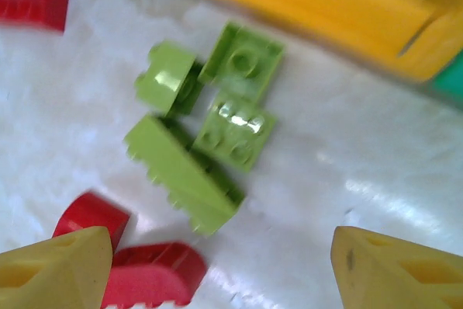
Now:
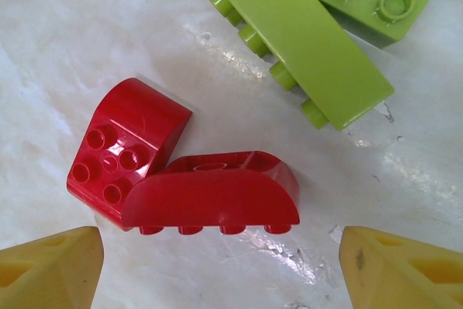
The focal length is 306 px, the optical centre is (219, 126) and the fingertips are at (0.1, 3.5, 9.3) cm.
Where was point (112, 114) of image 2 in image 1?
[73, 219]
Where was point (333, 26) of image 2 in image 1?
[198, 176]
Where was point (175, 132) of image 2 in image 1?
[119, 229]
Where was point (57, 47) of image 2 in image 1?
[33, 168]
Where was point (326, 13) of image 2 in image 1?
[193, 167]
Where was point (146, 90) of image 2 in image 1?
[97, 200]
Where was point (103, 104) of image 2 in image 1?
[67, 211]
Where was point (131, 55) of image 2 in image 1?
[86, 174]
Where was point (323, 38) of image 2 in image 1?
[194, 180]
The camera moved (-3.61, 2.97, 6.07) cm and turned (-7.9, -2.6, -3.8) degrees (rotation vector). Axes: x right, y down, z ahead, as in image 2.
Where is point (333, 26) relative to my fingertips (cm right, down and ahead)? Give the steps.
Same point in image 1: (198, 176)
Lens distortion: small
Without the rotation = (198, 176) rotated by (7.9, 2.6, 3.8) degrees = (210, 132)
Disparity in x = 210 - 333 = -123 px
Pixels from centre = 210 - 219 = -9 px
Depth = (focal length * move right - pixels from centre * move ahead) / disparity = (306 * (-3.61) - (-9) * 6.07) / (-123) = (-1104.66 - (-54.63)) / (-123) = -1050.03 / (-123) = 8.5 cm
Right of the camera = (x - centre x) * depth / focal length = (333 - 219) * 8.5 / 306 = 3.2 cm
Down from the camera = (y - centre y) * depth / focal length = (26 - 126) * 8.5 / 306 = -2.8 cm
From the fingertips = (right, down, depth) - fingertips = (3.2, -2.8, 8.5) - (0.1, 3.5, 9.3) = (3.1, -6.3, -0.8) cm
Is that point where the fingertips would close? no
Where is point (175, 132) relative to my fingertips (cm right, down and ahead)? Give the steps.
Same point in image 1: (119, 229)
Lens distortion: small
Without the rotation = (119, 229) rotated by (7.9, 2.6, 3.8) degrees = (132, 177)
Disparity in y = 177 - 132 = 45 px
Pixels from centre = 177 - 126 = 51 px
Depth = (focal length * move down - pixels from centre * move ahead) / disparity = (306 * 2.97 - 51 * 6.07) / 45 = (908.82 - 309.57) / 45 = 599.25 / 45 = 13.3 cm
Right of the camera = (x - centre x) * depth / focal length = (175 - 219) * 13.3 / 306 = -1.9 cm
Down from the camera = (y - centre y) * depth / focal length = (132 - 126) * 13.3 / 306 = 0.3 cm
From the fingertips = (right, down, depth) - fingertips = (-1.9, 0.3, 13.3) - (0.1, 3.5, 9.3) = (-2.0, -3.2, 4.0) cm
Is that point where the fingertips would close? no
